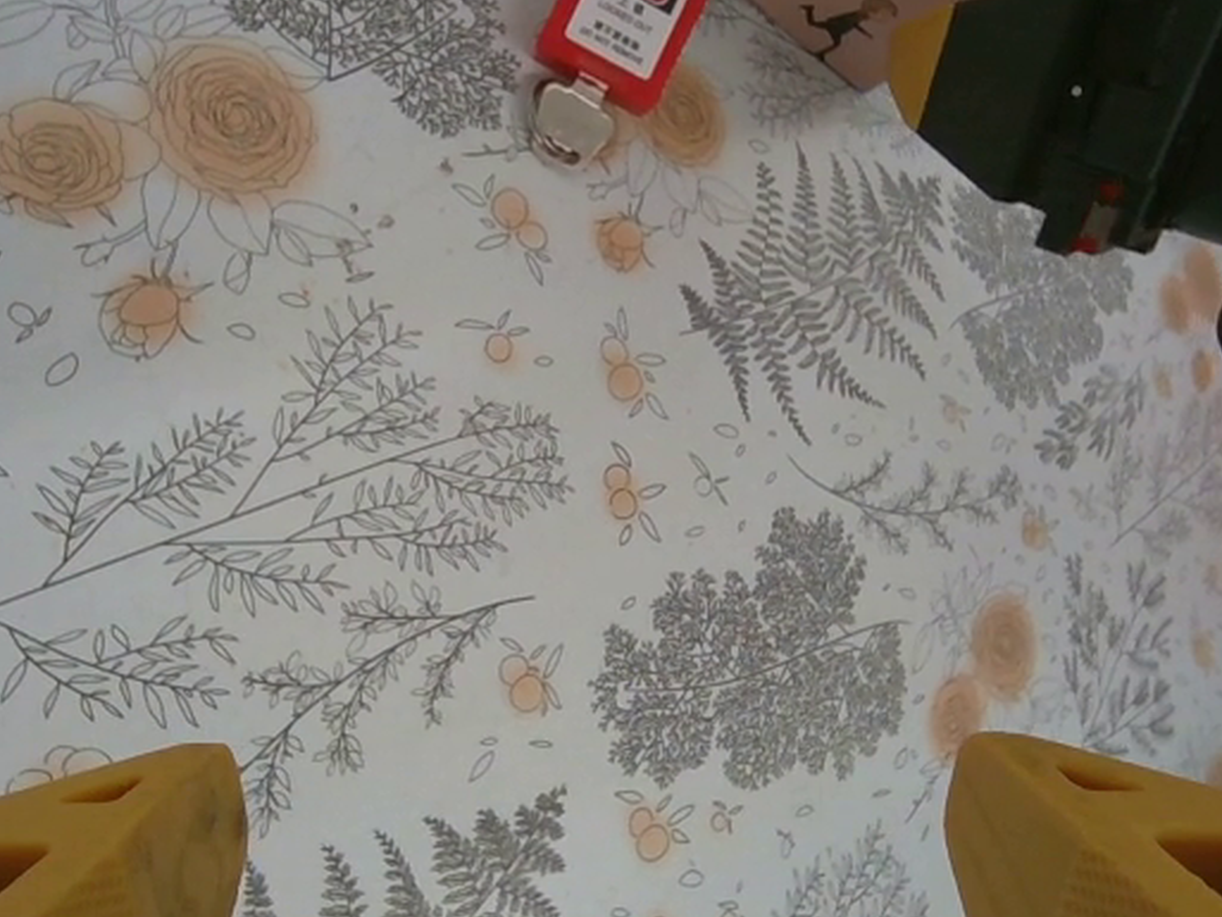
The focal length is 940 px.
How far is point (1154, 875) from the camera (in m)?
0.06
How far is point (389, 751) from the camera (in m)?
0.23
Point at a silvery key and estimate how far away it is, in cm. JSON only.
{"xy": [568, 115], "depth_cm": 27.7}
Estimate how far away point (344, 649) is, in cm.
22.7
